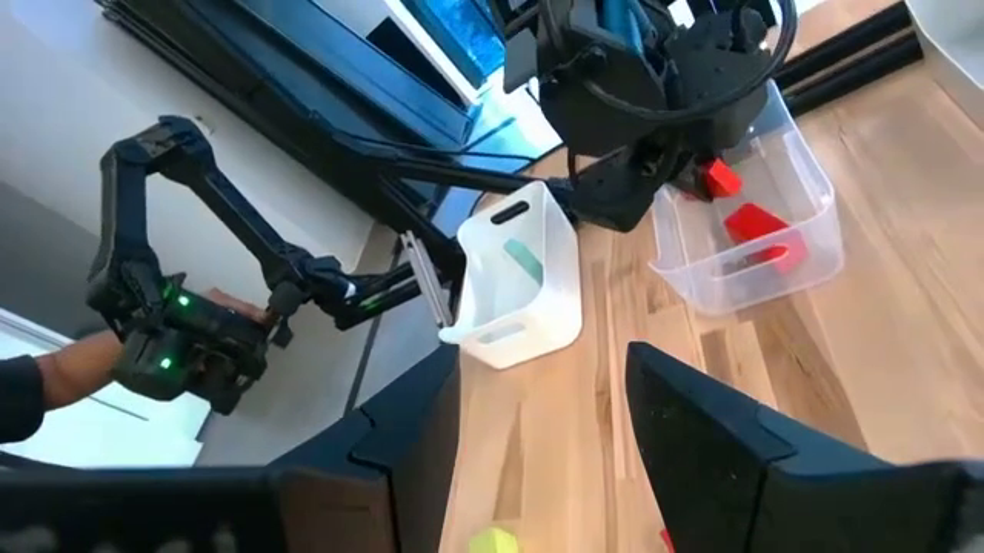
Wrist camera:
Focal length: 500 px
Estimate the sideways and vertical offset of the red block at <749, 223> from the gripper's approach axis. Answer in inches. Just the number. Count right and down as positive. (8, 2)
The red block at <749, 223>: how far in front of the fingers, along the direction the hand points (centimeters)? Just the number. 33
